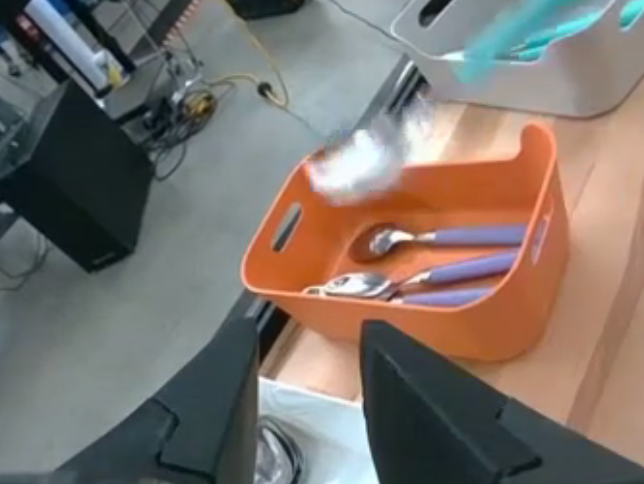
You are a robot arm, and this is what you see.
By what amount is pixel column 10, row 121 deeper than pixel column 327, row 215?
Pixel column 10, row 121 is 211.3 cm farther back.
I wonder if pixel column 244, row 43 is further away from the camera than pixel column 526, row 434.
Yes
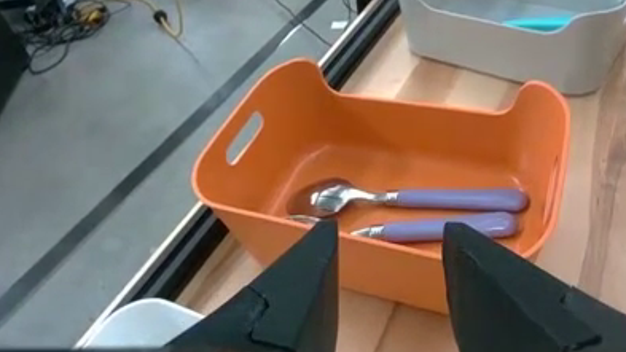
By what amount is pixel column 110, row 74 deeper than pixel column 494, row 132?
Pixel column 110, row 74 is 190.5 cm farther back.
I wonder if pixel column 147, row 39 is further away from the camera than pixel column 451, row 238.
Yes
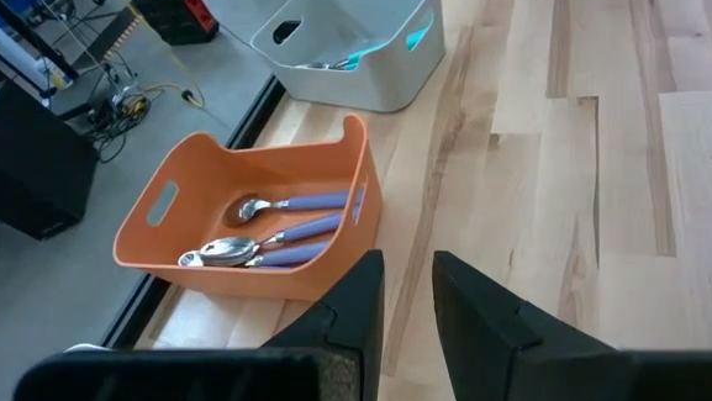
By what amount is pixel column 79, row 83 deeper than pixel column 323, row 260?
Pixel column 79, row 83 is 271.4 cm farther back.
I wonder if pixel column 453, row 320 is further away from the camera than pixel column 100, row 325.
No
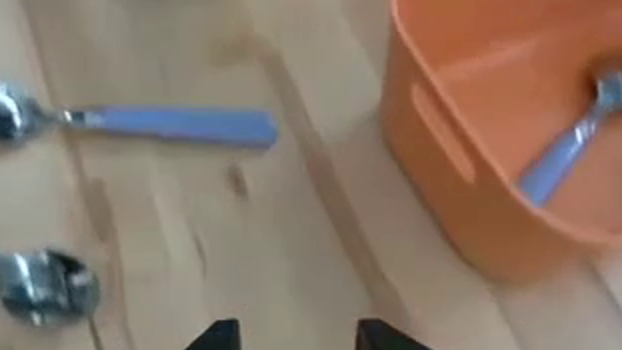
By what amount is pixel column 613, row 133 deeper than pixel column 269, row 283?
Pixel column 613, row 133 is 6.3 cm farther back.
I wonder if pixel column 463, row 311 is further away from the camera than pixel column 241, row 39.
No
